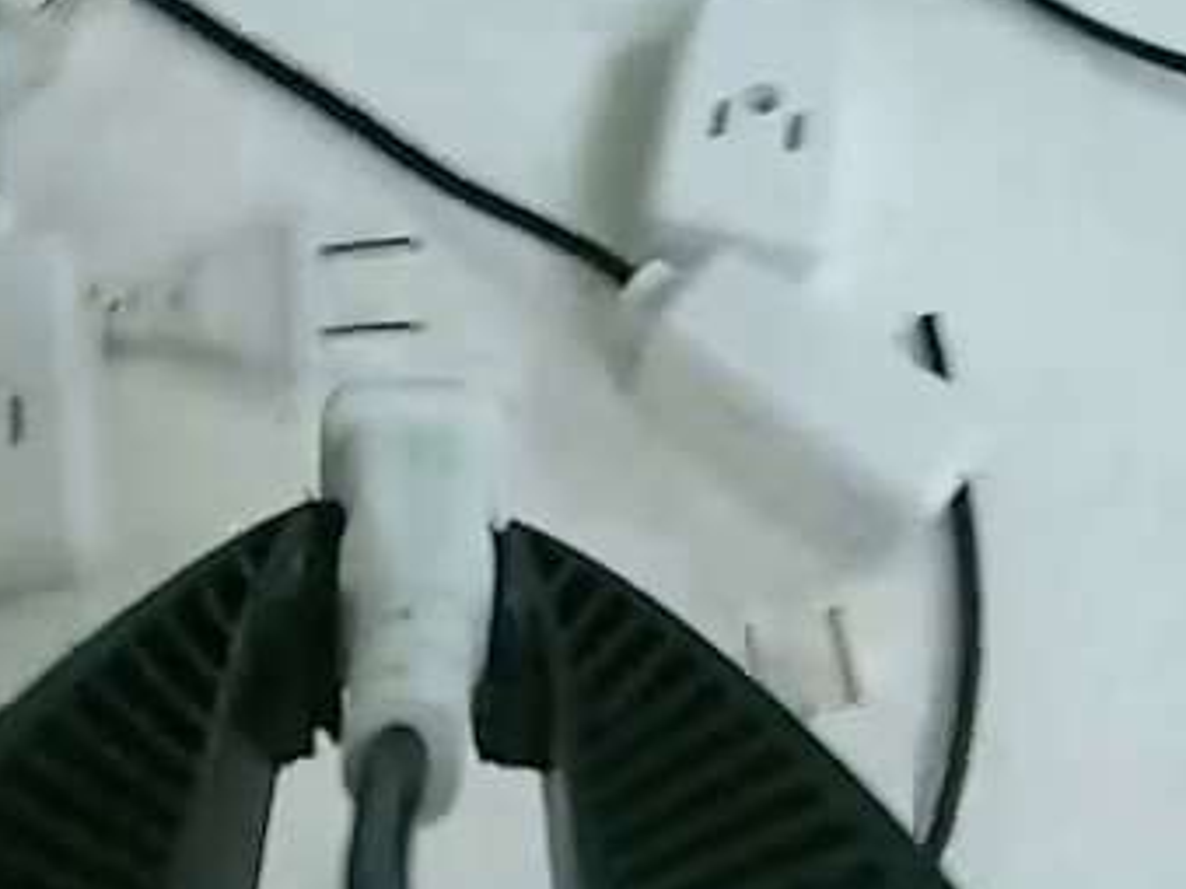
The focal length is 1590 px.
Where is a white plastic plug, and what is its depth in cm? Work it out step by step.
Location: (795, 400)
Edges: (632, 288), (943, 503)
Apparent span = √((943 − 632)² + (503 − 288)²) = 378 px
True span ≈ 5.6 cm
Depth = focal length × true span ÷ apparent span = 1590 × 5.6 ÷ 378 = 23.6 cm
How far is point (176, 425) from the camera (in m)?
0.249
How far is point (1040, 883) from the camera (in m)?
0.224
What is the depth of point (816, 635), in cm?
23.8
